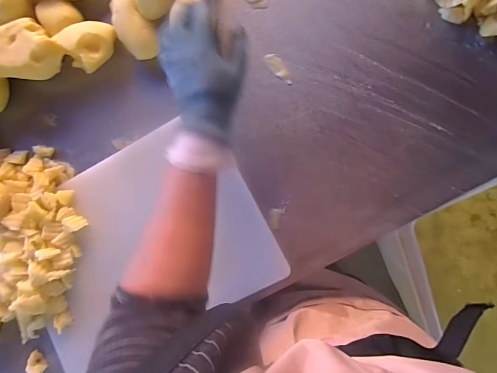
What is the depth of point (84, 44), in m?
0.440
